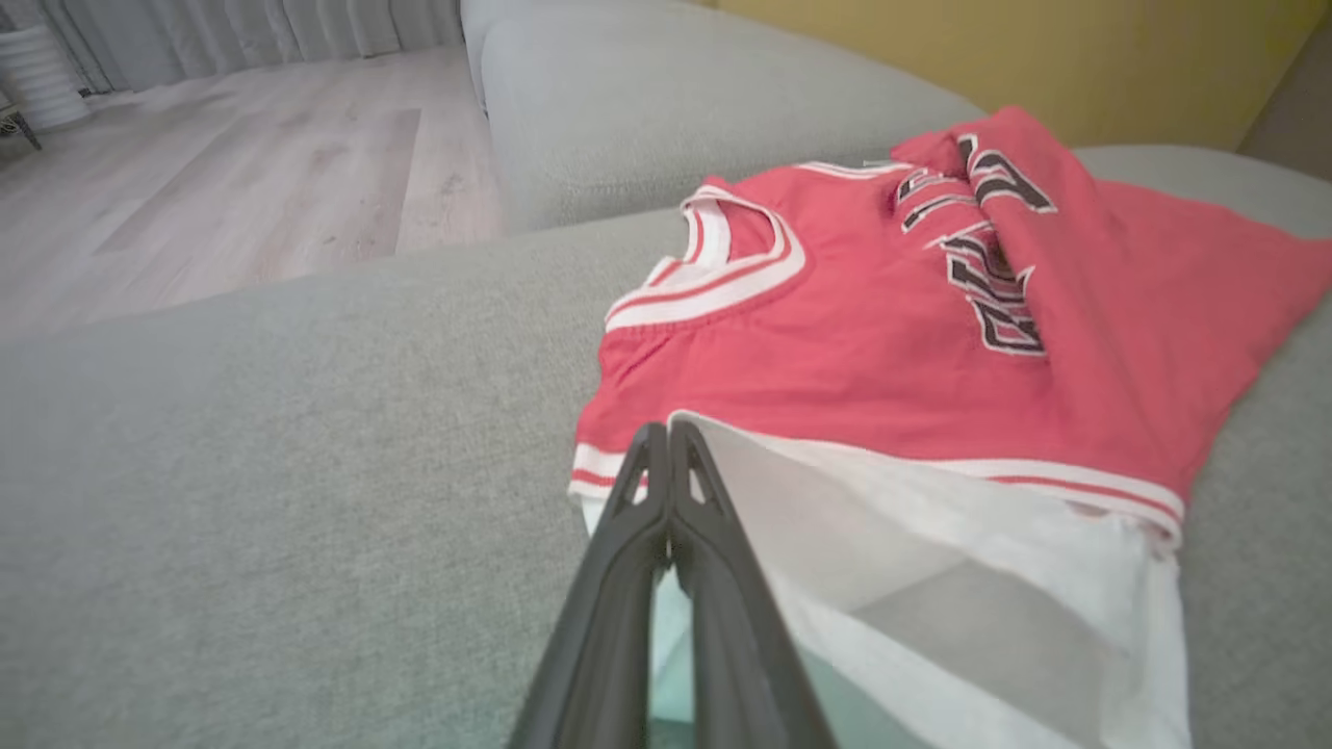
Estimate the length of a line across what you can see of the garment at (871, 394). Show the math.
Physical span ≈ 18.0 cm
Edge pixels: (607, 313), (1188, 493)
Span in pixels = √((1188 - 607)² + (493 - 313)²) = 608 px
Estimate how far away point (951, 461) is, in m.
0.144
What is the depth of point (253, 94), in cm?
215.0
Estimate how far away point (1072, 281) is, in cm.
18.4
